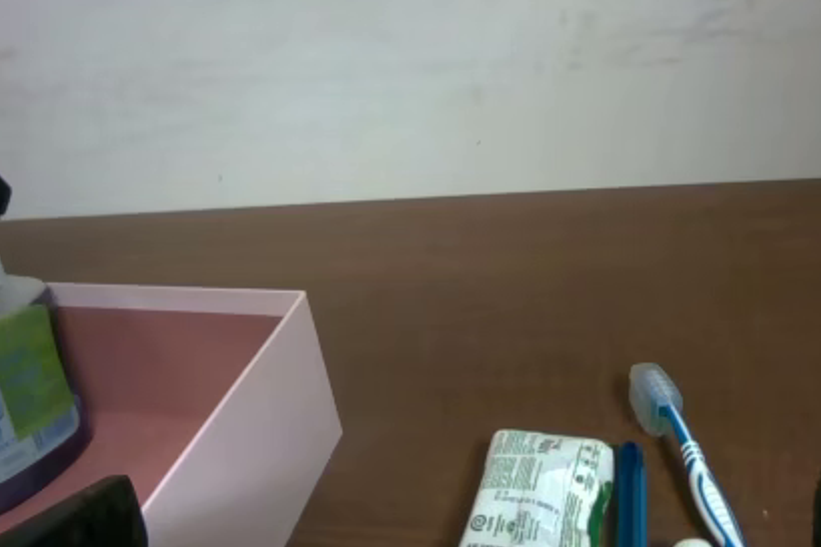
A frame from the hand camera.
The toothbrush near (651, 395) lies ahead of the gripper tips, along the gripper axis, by 20.1cm.
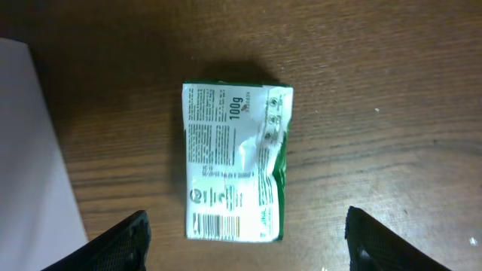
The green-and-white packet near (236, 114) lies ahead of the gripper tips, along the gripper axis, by 4.0cm.
